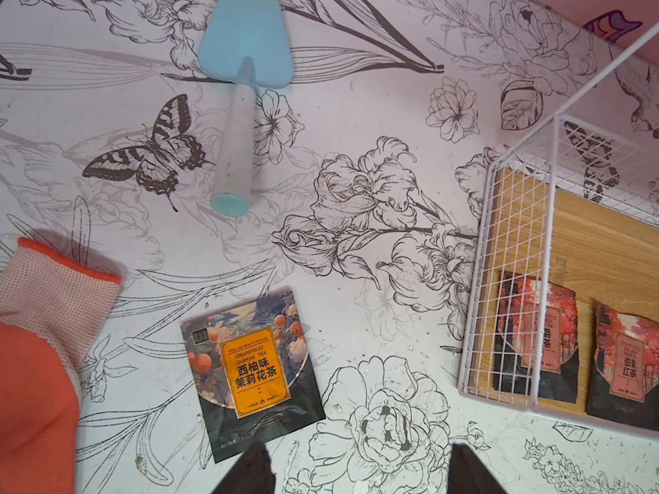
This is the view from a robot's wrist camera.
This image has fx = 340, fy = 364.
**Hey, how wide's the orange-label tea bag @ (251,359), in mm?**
roughly 37 mm

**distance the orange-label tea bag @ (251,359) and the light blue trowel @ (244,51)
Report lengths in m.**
roughly 0.228 m

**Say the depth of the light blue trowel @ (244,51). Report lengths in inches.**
roughly 10.8 in

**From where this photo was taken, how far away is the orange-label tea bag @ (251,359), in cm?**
roughly 24.0 cm

